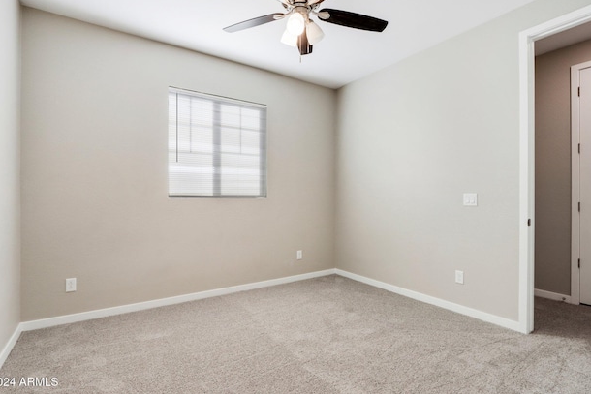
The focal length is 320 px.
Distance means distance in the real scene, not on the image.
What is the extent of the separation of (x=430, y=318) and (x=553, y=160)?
2.29m

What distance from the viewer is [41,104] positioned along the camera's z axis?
2685 mm

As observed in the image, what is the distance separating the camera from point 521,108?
8.48 ft

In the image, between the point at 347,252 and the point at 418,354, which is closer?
the point at 418,354

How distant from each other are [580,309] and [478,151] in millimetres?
1899

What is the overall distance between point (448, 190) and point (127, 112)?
3226 mm

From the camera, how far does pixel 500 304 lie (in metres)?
2.74

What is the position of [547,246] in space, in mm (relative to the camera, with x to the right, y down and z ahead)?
(2810, 549, 3523)

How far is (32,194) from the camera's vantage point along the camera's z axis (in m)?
2.65

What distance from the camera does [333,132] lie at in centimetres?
460

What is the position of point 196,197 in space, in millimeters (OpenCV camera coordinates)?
(-1068, -1, 3442)

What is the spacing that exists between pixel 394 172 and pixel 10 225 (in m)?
3.55

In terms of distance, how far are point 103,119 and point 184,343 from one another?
210 cm

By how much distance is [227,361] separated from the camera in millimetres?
2140

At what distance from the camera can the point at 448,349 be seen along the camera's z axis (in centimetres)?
228

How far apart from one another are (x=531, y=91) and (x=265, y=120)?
2678 mm

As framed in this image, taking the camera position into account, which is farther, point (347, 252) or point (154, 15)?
point (347, 252)

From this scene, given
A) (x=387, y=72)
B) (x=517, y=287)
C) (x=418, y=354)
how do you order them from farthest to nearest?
(x=387, y=72)
(x=517, y=287)
(x=418, y=354)

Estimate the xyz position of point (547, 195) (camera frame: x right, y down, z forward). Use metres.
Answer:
(2.81, -0.02, 3.52)

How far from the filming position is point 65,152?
278 cm

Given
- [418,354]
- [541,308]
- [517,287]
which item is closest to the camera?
[418,354]

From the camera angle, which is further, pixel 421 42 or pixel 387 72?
pixel 387 72

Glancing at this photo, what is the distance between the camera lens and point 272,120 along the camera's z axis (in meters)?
4.01
